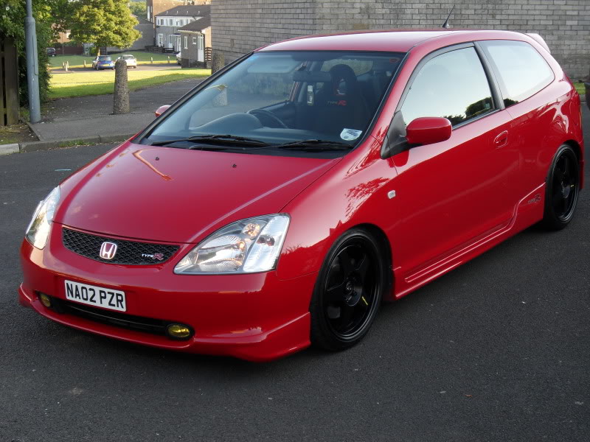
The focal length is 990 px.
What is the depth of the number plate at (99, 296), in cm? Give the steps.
Endpoints: (64, 290), (125, 302)
Actual span ≈ 27.3 cm
Span in the image = √((125 - 64)² + (302 - 290)²) = 62 px
Distance = focal length · actual span / span in the image = 990 · 27.3 / 62 = 435.9 cm
